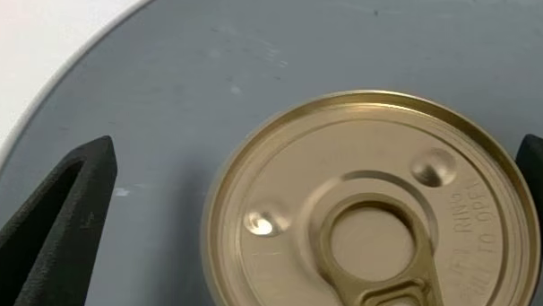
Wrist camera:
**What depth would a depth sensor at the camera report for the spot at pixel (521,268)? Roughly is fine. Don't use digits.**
Ten centimetres

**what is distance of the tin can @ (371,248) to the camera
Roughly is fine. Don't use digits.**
Eleven centimetres

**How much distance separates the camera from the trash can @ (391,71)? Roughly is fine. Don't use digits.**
Not in the image

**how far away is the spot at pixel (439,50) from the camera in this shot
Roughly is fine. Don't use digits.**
Twenty centimetres

